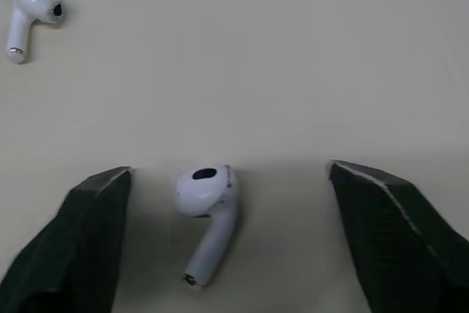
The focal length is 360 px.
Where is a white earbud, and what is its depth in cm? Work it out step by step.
Pixel: (207, 190)
Opposite edges: (207, 167), (207, 282)
Span in pixels = 282 - 167 = 115 px
Physical span ≈ 2.8 cm
Distance from the camera = focal length × physical span / span in pixels = 360 × 2.8 / 115 = 8.8 cm
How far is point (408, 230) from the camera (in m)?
0.064
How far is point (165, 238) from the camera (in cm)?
9.6
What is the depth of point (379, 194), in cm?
7.4
